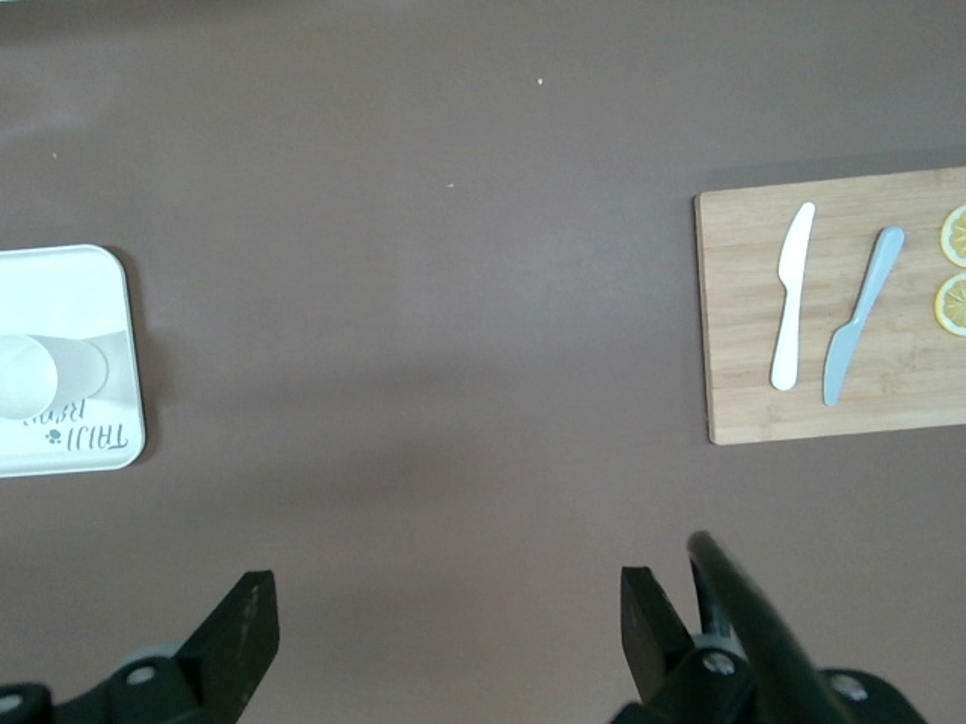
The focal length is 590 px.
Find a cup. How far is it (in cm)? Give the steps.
Location: (33, 379)
Opposite edges: (53, 338), (53, 408)
Size in the image = 408 - 338 = 70 px
Physical size ≈ 6.1 cm
Distance = focal length * physical size / size in the image = 590 * 6.1 / 70 = 51.4 cm
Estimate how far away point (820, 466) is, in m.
0.564
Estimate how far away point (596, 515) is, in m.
0.573
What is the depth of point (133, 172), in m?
0.555
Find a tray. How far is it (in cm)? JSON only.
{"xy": [61, 294], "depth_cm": 56.4}
